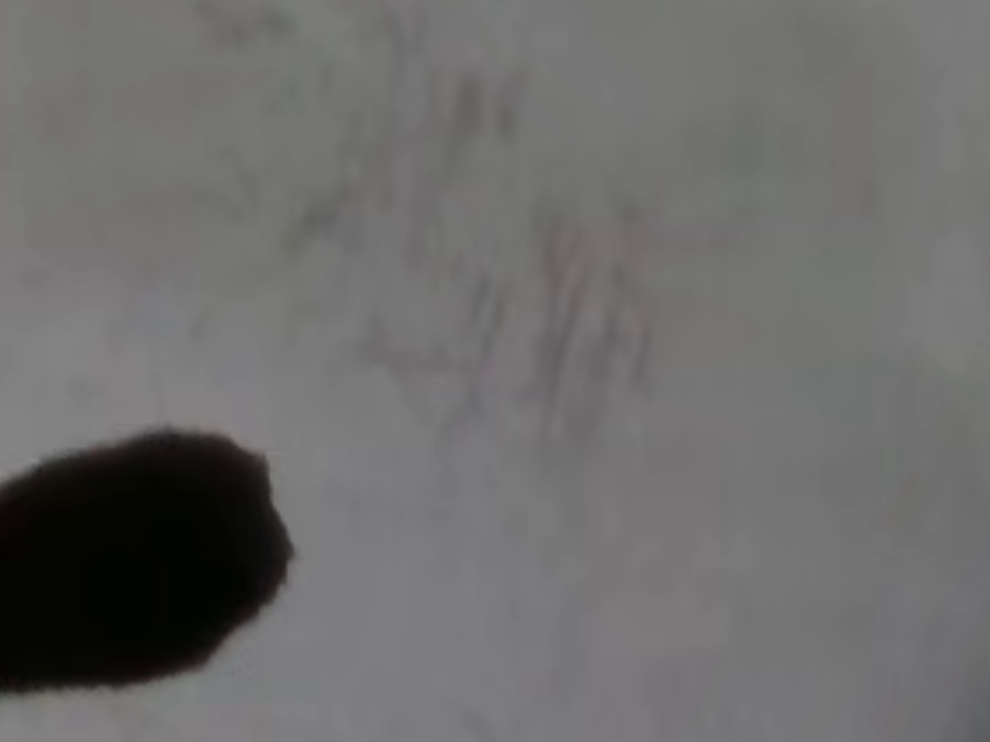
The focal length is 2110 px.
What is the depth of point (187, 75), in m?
0.260
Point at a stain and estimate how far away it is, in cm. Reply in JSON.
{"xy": [92, 558], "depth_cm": 23.7}
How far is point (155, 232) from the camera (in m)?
0.252
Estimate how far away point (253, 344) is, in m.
0.248
